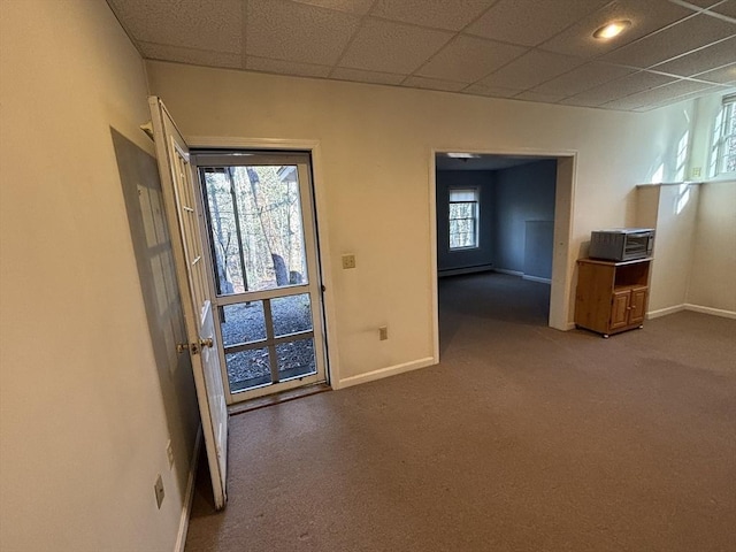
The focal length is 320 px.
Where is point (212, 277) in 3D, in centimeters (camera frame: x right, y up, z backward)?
(-120, -1, -247)

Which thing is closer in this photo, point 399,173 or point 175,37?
point 175,37

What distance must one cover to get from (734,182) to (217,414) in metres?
5.84

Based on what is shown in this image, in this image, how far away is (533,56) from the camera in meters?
2.24

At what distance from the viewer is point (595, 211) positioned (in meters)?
3.74

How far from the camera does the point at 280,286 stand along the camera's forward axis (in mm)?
2701

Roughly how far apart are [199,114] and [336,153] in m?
0.97

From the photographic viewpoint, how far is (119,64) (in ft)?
5.08

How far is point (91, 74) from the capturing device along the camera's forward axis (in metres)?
1.23

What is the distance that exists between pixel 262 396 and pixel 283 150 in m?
2.05

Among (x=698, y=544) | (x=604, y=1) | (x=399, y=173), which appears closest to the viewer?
(x=698, y=544)

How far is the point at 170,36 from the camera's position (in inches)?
70.4

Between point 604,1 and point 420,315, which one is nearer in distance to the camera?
point 604,1

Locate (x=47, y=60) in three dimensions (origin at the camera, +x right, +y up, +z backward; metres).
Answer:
(-0.94, 0.63, -0.94)

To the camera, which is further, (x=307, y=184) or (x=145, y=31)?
(x=307, y=184)

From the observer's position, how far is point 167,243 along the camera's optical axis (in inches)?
81.2

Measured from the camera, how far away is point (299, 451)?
2.12 meters

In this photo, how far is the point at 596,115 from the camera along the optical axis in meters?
3.53

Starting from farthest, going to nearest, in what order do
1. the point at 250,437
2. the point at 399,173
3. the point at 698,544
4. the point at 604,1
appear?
the point at 399,173 → the point at 250,437 → the point at 604,1 → the point at 698,544

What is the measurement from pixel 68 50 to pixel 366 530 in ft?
7.46

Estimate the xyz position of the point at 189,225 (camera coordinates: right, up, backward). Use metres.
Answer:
(-1.01, 0.28, -1.81)

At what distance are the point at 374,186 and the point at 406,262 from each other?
2.42 feet

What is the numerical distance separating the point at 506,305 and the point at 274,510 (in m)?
4.45
